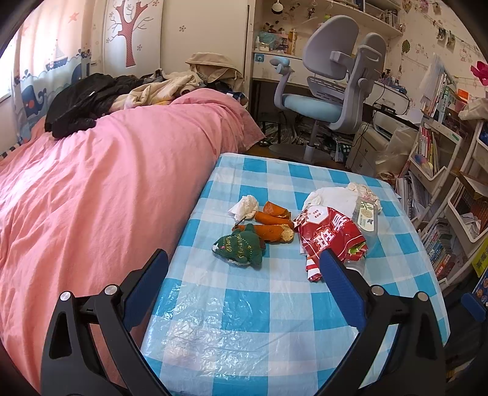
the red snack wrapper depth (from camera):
0.250 metres
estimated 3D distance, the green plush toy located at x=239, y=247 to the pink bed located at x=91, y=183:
0.279 metres
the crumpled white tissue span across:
0.037 metres
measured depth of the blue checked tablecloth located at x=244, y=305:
0.199 metres
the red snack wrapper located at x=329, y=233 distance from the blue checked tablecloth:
0.155 metres
